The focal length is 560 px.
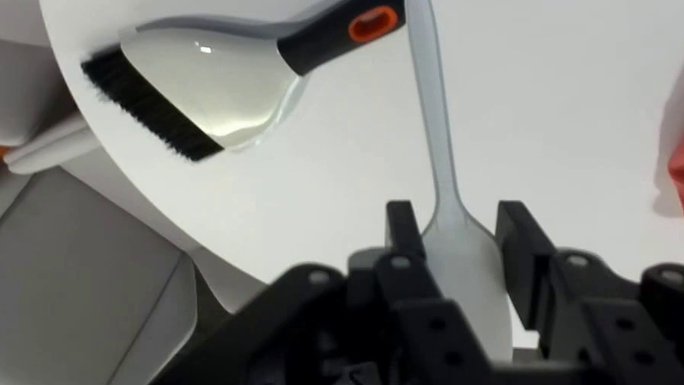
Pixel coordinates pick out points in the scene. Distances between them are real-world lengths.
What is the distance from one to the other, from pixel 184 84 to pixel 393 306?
0.396 meters

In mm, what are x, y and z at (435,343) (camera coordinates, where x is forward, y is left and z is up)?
(93, -15, -25)

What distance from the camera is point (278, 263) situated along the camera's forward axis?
2.211ft

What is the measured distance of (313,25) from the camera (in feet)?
1.379

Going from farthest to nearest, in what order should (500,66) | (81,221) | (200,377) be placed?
(81,221)
(500,66)
(200,377)

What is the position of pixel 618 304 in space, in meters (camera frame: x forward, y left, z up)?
(0.103, -0.051, -0.021)

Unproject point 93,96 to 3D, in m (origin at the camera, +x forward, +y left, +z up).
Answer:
(0.513, 0.227, 0.088)

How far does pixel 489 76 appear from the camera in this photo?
45.3 centimetres

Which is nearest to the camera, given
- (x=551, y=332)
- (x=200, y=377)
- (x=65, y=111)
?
(x=200, y=377)

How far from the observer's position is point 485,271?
0.162m

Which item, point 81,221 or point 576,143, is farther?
point 81,221

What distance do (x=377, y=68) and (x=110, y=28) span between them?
0.221m

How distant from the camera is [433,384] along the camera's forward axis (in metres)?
0.083

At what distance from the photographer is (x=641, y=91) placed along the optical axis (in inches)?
17.35

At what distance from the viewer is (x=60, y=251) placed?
3.396ft

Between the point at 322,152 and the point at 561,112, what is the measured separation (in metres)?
0.224

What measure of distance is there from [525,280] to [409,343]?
6.0 cm

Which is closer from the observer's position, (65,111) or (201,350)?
(201,350)

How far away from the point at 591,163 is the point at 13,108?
792mm

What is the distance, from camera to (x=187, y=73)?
0.453 m

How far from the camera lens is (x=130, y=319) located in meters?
1.136

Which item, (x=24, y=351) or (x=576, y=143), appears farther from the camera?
(x=24, y=351)

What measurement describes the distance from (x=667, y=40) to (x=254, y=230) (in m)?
0.440
